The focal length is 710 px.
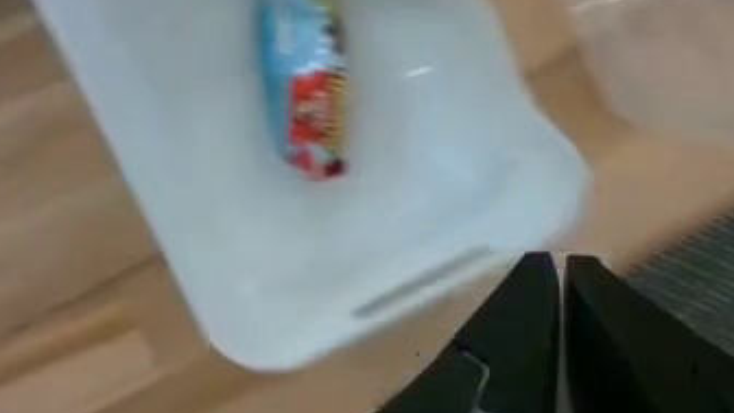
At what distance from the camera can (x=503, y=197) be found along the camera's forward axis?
31.3cm

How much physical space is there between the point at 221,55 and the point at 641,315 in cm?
25.9

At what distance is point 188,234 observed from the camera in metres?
0.251

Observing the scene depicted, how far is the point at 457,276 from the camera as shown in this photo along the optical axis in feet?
0.829

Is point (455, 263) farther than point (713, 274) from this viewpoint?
No

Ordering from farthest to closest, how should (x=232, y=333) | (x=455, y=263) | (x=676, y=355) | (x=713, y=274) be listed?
1. (x=713, y=274)
2. (x=455, y=263)
3. (x=232, y=333)
4. (x=676, y=355)

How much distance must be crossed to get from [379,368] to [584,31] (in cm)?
18.0

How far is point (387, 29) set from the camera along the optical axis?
0.311 metres

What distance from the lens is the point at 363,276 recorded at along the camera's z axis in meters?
0.317

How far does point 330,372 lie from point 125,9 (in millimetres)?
175

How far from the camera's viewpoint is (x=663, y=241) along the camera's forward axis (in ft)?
1.054

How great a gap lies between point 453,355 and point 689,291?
11.40 inches

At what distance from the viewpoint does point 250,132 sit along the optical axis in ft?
1.021

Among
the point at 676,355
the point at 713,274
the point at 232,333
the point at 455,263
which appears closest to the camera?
the point at 676,355

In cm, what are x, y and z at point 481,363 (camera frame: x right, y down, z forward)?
(1.2, 1.6, 7.1)

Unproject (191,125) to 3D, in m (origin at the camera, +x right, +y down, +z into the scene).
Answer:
(-0.071, -0.034, 0.309)

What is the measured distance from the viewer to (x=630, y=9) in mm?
316

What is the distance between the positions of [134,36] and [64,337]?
0.128 m

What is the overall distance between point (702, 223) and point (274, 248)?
19.9 cm

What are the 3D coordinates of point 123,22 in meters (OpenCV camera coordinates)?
(-0.098, -0.075, 0.306)

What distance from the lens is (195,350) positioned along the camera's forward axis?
1.059 feet

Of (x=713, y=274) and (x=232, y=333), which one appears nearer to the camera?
(x=232, y=333)

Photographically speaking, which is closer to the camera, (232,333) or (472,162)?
(232,333)
